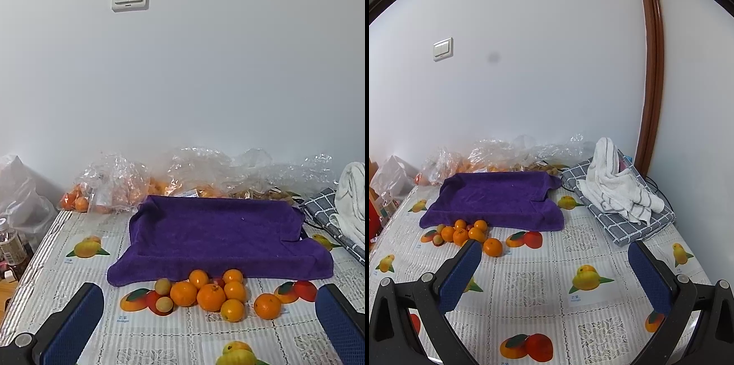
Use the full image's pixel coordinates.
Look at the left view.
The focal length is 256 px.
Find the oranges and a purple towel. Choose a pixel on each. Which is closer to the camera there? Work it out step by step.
Oranges: at (211, 297), depth ~ 35.3 cm
Purple towel: at (214, 240), depth ~ 50.6 cm
Depths: 35.3 < 50.6
Closer: oranges
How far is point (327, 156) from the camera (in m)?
0.612
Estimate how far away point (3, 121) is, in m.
0.537
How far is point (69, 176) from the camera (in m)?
0.657
